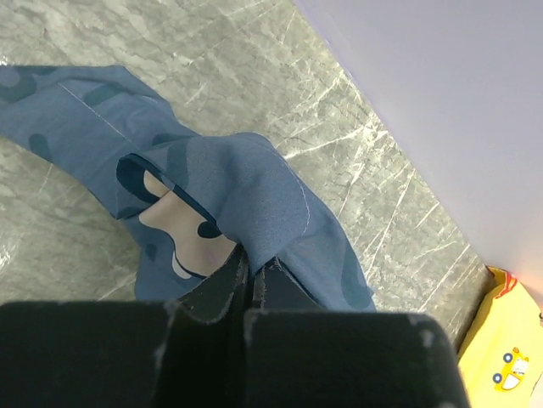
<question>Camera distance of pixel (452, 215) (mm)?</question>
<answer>I'd estimate 550 millimetres.</answer>
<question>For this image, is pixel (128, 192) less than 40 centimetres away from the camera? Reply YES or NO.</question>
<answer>YES</answer>
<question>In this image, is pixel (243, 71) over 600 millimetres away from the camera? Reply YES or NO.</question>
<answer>NO</answer>
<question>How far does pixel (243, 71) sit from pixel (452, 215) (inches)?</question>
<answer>Around 16.9 inches, point to point.</answer>
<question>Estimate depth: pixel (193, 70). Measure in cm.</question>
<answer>I'd say 29.0 centimetres.</answer>
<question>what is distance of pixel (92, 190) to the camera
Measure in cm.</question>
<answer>Close to 24.3 centimetres.</answer>
